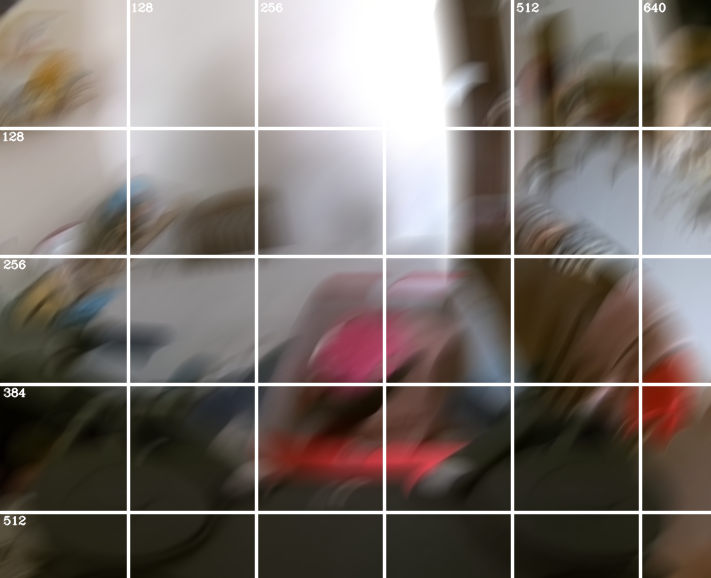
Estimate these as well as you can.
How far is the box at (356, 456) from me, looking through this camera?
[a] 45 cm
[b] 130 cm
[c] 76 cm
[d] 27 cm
d
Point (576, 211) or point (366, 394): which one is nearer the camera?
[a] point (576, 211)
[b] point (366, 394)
b
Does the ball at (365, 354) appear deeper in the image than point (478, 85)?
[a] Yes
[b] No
b
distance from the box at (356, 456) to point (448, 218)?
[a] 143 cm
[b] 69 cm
a
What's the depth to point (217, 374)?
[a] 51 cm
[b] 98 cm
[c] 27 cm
a
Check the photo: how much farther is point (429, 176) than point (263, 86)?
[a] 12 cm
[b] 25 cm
b
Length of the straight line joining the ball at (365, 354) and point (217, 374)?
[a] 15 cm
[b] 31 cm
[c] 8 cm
b
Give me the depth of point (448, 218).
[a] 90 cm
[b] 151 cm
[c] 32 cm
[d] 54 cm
b
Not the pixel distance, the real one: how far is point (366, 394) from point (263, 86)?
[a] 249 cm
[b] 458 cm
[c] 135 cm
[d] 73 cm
c
